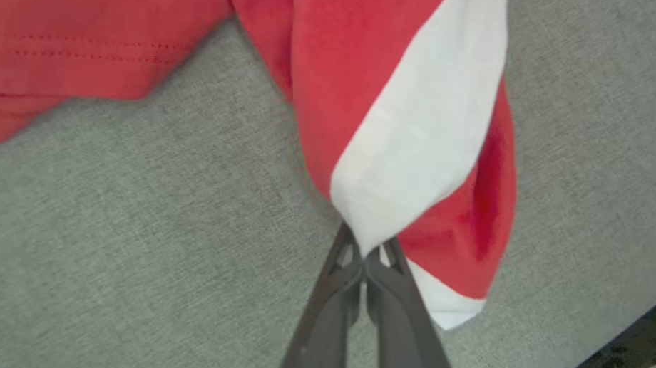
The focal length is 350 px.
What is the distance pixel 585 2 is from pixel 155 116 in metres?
0.178

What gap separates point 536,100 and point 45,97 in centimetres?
17.3

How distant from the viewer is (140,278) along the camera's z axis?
0.120 metres

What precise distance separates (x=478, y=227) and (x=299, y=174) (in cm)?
6.6

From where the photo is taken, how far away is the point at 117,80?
0.383 feet

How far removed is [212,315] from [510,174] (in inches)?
4.52

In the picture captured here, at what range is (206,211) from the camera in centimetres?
12.3

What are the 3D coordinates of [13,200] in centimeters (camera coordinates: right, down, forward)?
(-10.6, 0.6, 12.4)

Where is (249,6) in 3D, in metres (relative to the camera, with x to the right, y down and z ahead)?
(-0.026, -0.059, 0.119)

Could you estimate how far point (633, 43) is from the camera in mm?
136

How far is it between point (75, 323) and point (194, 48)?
102 millimetres

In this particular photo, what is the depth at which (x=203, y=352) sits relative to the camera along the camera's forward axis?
4.68 inches

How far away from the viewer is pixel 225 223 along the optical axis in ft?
0.402

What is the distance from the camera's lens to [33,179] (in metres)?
0.124

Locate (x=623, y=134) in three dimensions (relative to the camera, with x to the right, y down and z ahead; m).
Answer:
(0.122, -0.021, 0.131)

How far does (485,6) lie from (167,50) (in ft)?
0.326

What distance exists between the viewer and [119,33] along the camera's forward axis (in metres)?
0.112

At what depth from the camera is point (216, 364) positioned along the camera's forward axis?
11.9 centimetres
